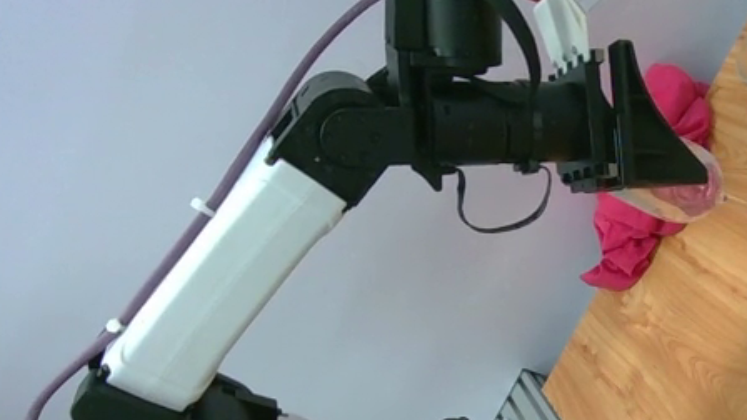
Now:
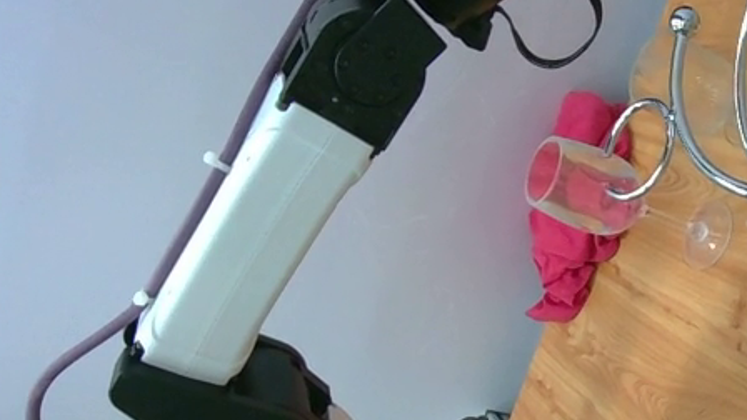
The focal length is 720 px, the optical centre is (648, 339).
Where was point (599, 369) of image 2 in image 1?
[652, 340]
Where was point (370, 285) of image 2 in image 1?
[433, 227]
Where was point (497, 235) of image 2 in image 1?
[562, 196]
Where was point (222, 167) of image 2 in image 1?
moved
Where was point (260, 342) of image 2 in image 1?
moved
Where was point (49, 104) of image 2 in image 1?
out of view
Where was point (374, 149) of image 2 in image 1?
moved
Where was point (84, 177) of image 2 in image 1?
[175, 77]
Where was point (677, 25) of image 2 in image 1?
out of view
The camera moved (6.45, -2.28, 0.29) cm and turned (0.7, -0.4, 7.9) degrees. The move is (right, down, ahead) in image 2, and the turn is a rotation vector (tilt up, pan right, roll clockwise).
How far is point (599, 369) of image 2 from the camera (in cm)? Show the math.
Match in image 1: (652, 340)
Lens distortion: small
Without the rotation = (652, 340) rotated by (-0.7, 0.4, -7.9) degrees = (658, 348)
Disparity in x = 658 - 599 = 59 px
Pixels from centre = 658 - 648 = 10 px
Depth = (focal length * move right - pixels from centre * move ahead) / disparity = (720 * 6.45 - 10 * 0.29) / 59 = (4644 - 2.9) / 59 = 4641.1 / 59 = 78.7 cm
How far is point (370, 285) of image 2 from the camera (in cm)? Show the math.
Match in image 1: (433, 227)
Lens distortion: small
Without the rotation = (433, 227) rotated by (-0.7, 0.4, -7.9) degrees = (426, 266)
Disparity in x = 426 - 370 = 56 px
Pixels from centre = 426 - 648 = -222 px
Depth = (focal length * move right - pixels from centre * move ahead) / disparity = (720 * 6.45 - (-222) * 0.29) / 56 = (4644 - (-64.38)) / 56 = 4708.38 / 56 = 84.1 cm
